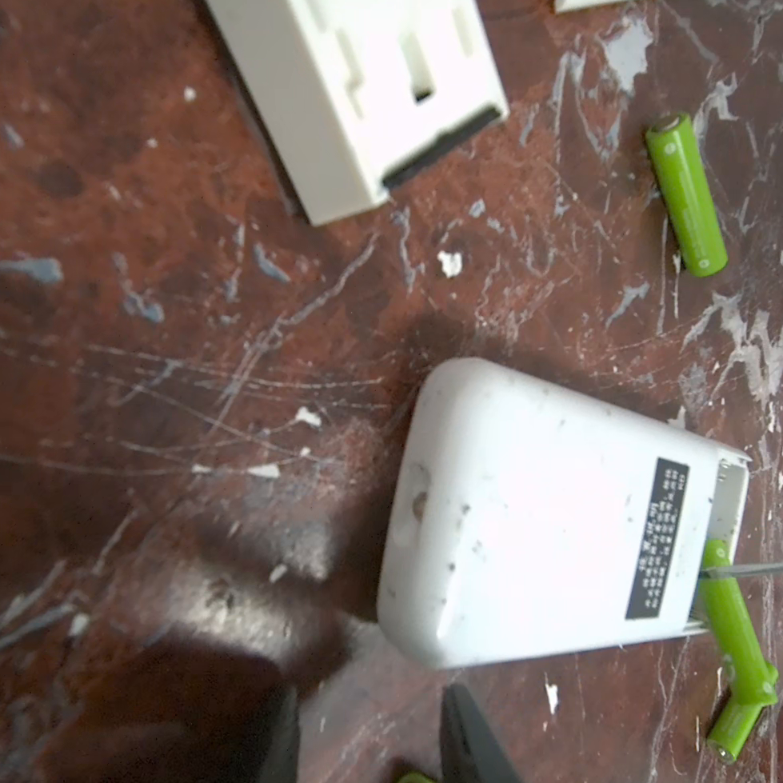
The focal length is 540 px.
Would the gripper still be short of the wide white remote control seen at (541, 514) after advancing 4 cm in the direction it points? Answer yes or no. no
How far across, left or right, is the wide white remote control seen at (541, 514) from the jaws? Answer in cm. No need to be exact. 3 to the right
